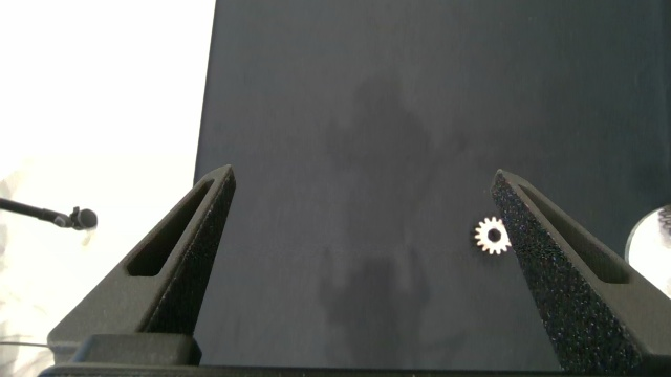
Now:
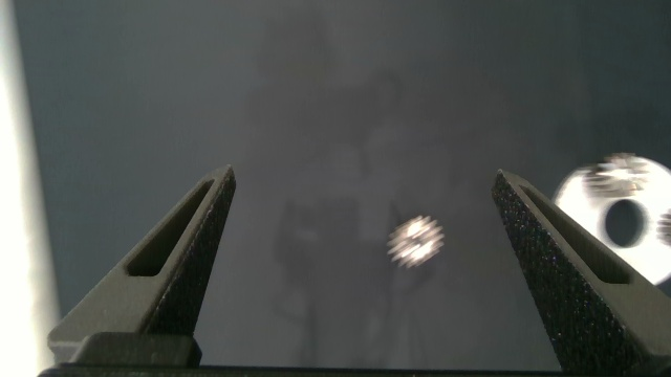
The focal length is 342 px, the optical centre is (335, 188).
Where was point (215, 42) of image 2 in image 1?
[366, 59]
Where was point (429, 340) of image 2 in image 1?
[494, 330]
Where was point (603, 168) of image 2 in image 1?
out of view
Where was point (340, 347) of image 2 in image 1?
[413, 313]
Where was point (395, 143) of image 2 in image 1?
[493, 157]
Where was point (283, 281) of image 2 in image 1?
[378, 246]
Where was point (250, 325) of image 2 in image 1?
[343, 275]
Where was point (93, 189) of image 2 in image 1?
[255, 146]
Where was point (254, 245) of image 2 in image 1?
[361, 213]
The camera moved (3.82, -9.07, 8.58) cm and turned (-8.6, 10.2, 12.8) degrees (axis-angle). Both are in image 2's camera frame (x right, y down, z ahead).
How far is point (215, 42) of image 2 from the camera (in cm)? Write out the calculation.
In image 1: (366, 59)
Lens distortion: small
With the camera's turn undone = (366, 59) rotated by (8.6, -10.2, -12.8) degrees = (268, -2)
Parallax in x = 268 - 215 = 53 px
Pixels from centre = 268 - 335 = -67 px
Depth = (focal length * move right - pixels from centre * move ahead) / parallax = (342 * 3.82 - (-67) * 8.58) / 53 = (1306.44 - (-574.86)) / 53 = 1881.3 / 53 = 35.5 cm
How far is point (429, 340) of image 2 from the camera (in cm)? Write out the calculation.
In image 1: (494, 330)
Lens distortion: small
With the camera's turn undone = (494, 330) rotated by (8.6, -10.2, -12.8) degrees = (439, 238)
Parallax in y = 238 - 340 = -102 px
Pixels from centre = 238 - 188 = 50 px
Depth = (focal length * move down - pixels from centre * move ahead) / parallax = (342 * (-9.07) - 50 * 8.58) / (-102) = (-3101.94 - 429) / (-102) = -3530.94 / (-102) = 34.6 cm
